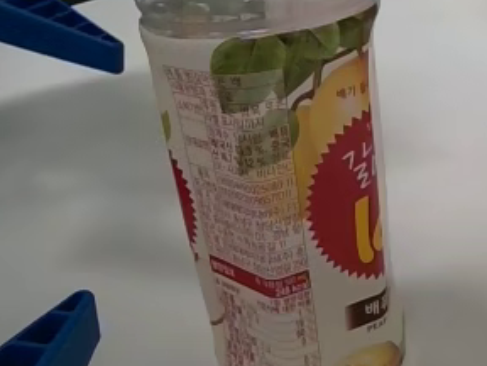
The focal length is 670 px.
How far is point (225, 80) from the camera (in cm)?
16.4
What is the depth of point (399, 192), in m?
0.350
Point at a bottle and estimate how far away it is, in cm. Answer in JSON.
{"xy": [256, 26], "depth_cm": 15.9}
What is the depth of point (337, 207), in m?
0.186
